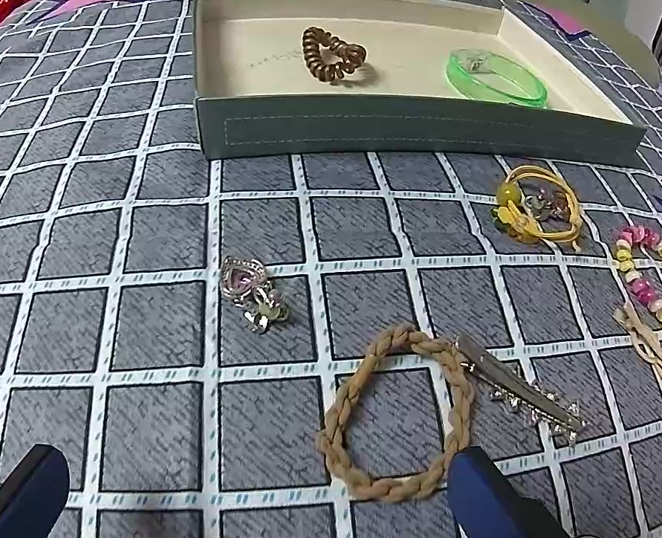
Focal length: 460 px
- the spot at <164, 301> range from camera: 16.2 cm
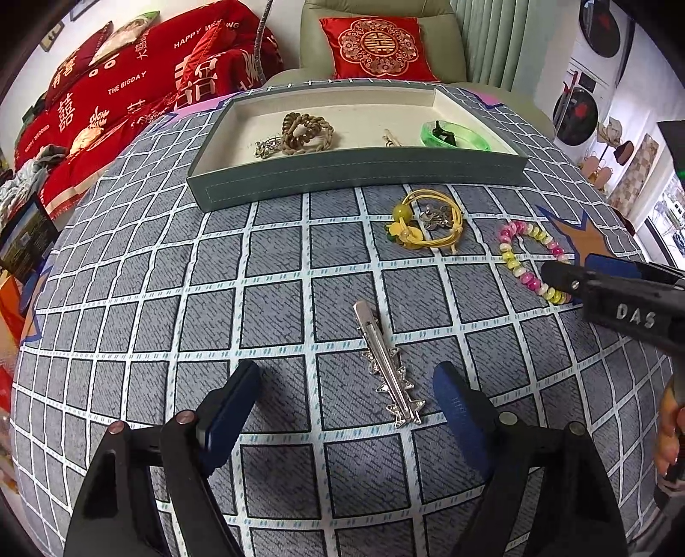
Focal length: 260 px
- the spot at <441, 397> range from camera: 10.0 cm
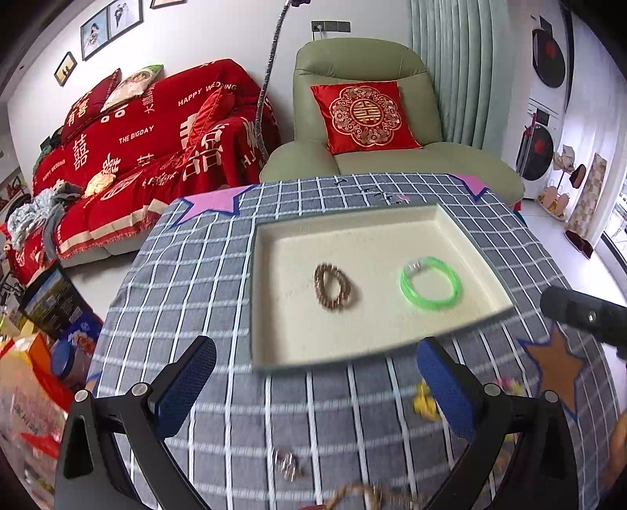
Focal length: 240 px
- the spot at <356, 353> range from camera: 20.8 cm
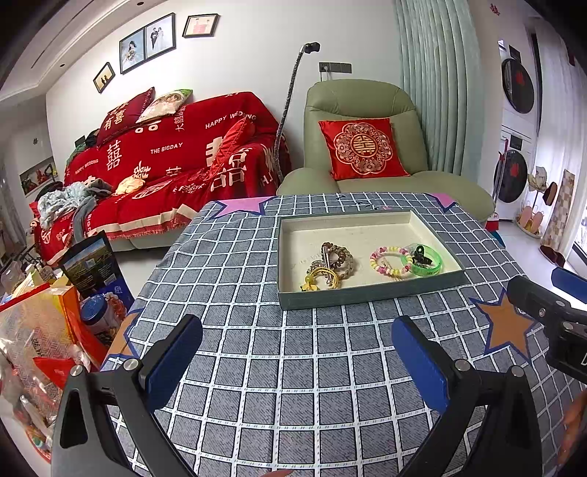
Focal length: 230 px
- the spot at <336, 419> range from camera: 17.5 cm
